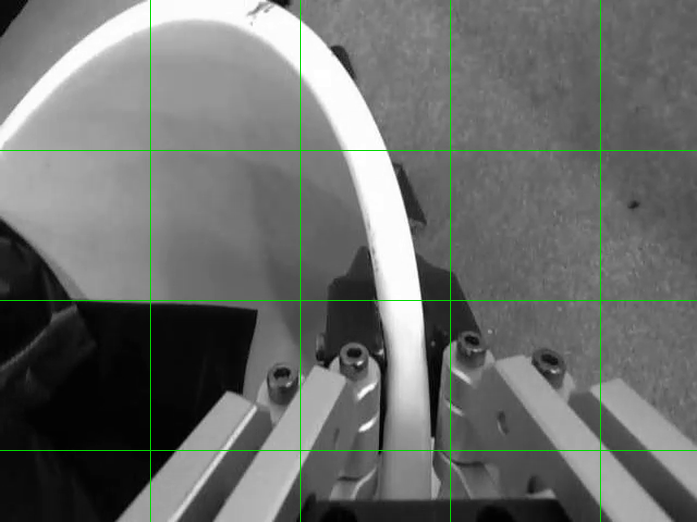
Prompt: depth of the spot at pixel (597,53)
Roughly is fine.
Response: 33 centimetres

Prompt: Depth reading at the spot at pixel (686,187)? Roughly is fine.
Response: 28 centimetres

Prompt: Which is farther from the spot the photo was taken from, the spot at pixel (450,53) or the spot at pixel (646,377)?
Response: the spot at pixel (450,53)

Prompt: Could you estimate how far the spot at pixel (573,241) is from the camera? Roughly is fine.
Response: 31 centimetres

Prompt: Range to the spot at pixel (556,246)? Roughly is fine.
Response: 31 centimetres

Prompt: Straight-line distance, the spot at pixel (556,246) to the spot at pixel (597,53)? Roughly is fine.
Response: 15 centimetres

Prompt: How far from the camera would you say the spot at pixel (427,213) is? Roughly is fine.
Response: 37 centimetres

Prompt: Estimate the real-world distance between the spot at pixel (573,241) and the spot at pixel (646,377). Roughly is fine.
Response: 9 centimetres

